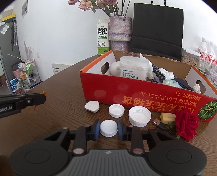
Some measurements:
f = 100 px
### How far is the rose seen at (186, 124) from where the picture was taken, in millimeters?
125 mm

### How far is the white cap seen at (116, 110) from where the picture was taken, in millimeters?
191 mm

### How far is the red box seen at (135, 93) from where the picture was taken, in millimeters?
174 mm

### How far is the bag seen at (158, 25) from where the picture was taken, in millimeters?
344 mm

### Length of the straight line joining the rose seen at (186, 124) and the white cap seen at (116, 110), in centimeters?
13.1 cm

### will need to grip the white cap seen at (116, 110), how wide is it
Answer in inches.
1.2 in

